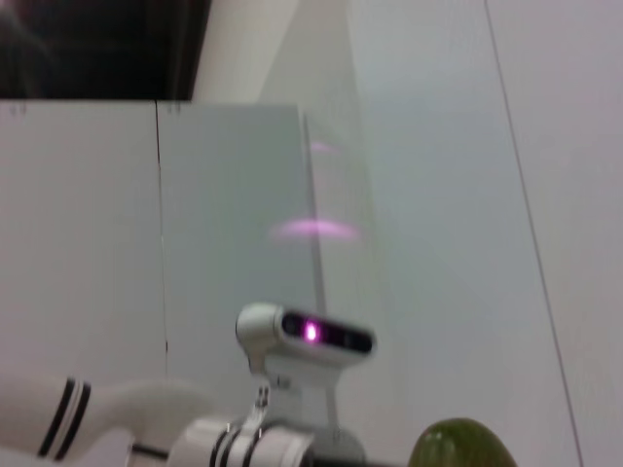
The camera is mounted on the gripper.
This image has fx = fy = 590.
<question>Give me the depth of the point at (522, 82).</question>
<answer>657 mm.</answer>
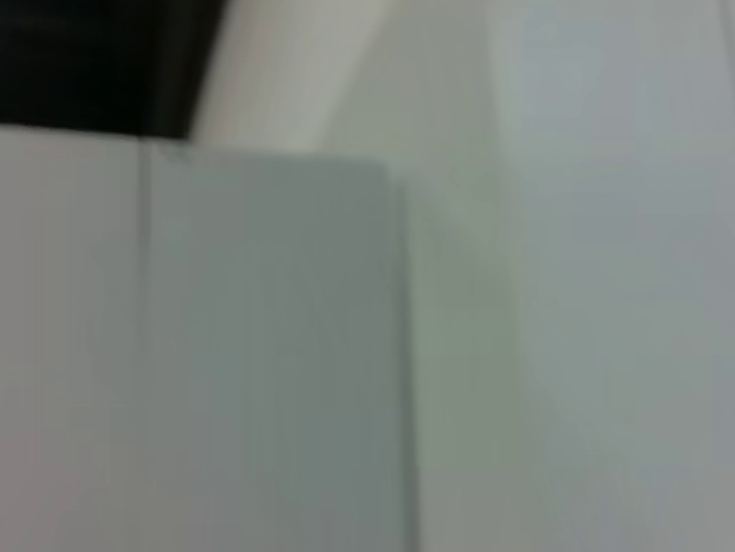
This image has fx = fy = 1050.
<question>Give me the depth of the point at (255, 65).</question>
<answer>2711 mm.</answer>
